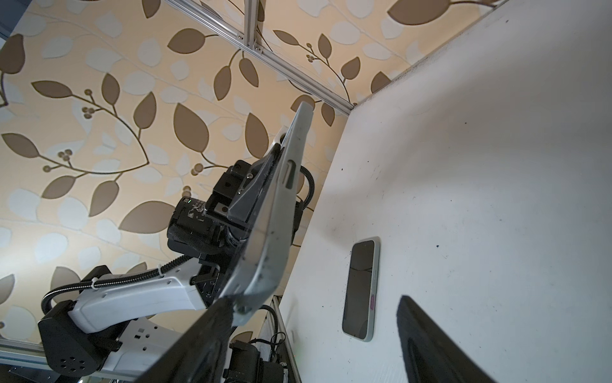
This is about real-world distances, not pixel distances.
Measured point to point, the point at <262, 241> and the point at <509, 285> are 24 cm apart.
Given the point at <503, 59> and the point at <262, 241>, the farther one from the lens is the point at <503, 59>.
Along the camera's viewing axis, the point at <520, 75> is 27 cm out.
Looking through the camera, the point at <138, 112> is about 66 cm away.
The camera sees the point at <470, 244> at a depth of 25 cm.
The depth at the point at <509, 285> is 20 cm.
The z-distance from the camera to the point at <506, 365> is 18 cm.
